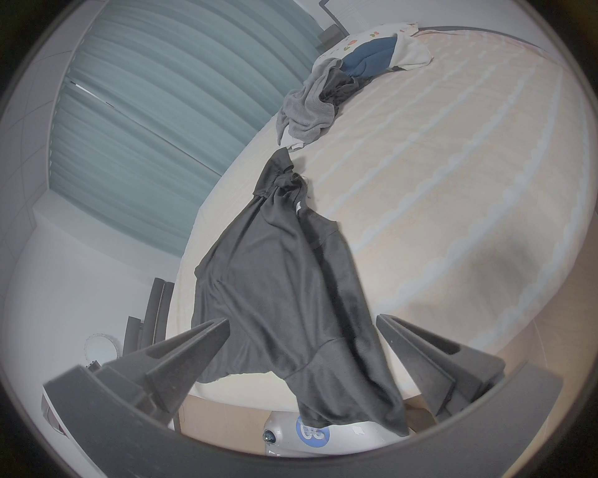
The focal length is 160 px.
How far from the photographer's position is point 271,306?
9.21 inches

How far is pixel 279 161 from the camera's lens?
32.4 centimetres

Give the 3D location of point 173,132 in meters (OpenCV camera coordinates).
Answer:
(-1.170, -1.003, 1.094)

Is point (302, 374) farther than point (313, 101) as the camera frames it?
No

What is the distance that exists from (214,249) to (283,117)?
488 mm

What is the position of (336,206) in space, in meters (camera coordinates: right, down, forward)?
(0.056, -0.049, 0.234)

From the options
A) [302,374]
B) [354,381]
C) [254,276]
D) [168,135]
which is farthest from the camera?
[168,135]

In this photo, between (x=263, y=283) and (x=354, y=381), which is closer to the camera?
(x=354, y=381)

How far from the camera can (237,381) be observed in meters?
0.213

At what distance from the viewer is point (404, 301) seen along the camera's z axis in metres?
0.127

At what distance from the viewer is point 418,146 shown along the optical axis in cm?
17.2

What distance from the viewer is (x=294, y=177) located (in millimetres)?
287

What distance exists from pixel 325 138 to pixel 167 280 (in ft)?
8.846

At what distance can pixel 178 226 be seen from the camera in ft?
6.078

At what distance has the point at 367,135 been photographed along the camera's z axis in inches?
9.72

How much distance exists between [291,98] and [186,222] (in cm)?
207.9

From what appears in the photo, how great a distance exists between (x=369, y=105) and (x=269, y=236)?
1.222ft

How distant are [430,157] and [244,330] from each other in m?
0.368

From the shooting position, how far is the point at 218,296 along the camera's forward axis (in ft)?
1.200

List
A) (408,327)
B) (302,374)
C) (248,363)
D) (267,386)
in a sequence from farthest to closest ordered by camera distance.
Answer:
1. (248,363)
2. (267,386)
3. (302,374)
4. (408,327)

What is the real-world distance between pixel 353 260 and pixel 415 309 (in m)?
0.083

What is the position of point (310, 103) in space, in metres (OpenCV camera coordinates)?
(0.030, -0.334, 0.323)

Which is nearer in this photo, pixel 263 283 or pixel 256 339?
pixel 256 339
